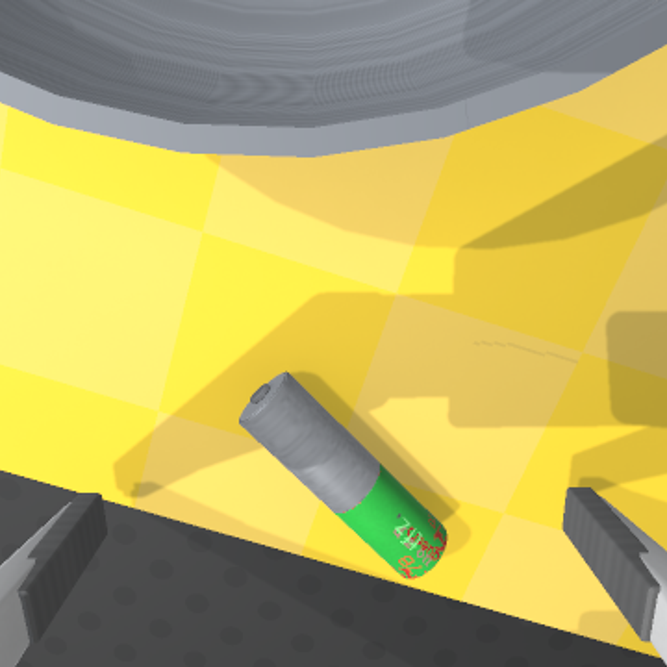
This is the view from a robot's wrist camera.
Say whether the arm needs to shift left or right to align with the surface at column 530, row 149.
right

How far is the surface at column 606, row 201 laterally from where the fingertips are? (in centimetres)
5.2 to the right

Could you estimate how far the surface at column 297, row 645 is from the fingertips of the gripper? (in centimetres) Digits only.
5.2

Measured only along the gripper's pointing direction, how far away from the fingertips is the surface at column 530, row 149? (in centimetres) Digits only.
0.8

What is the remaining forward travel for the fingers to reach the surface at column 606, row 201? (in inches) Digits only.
0.3

